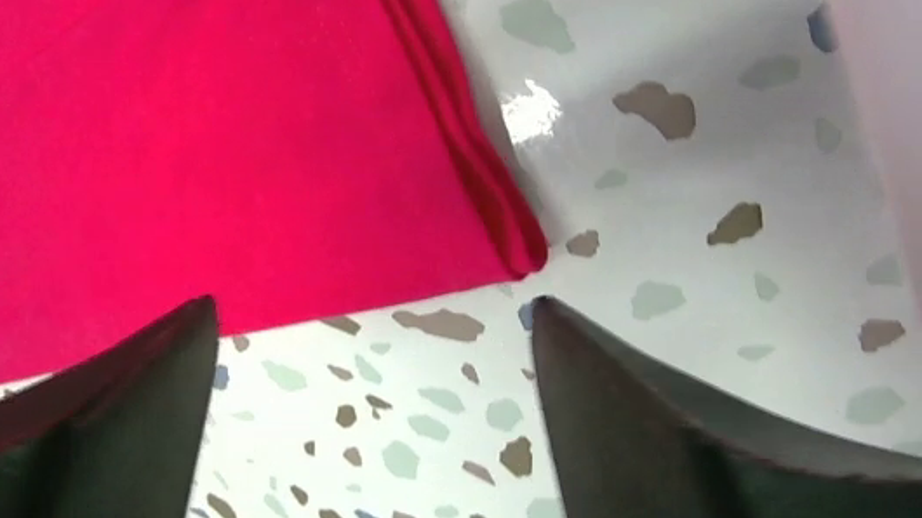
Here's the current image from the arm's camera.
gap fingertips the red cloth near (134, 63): 4.9 inches
